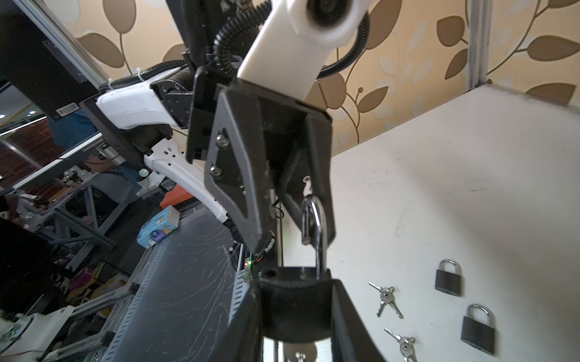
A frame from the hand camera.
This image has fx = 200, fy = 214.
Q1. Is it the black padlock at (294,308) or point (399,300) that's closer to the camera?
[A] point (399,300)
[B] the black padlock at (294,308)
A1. [B] the black padlock at (294,308)

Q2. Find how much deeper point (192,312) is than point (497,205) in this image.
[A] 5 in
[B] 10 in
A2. [A] 5 in

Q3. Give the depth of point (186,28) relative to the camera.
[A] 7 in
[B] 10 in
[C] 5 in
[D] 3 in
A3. [A] 7 in

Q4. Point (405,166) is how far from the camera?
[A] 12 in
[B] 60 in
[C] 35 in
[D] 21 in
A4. [D] 21 in

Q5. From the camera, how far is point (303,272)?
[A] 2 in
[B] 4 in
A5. [B] 4 in

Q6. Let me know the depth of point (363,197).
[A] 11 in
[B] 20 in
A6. [B] 20 in

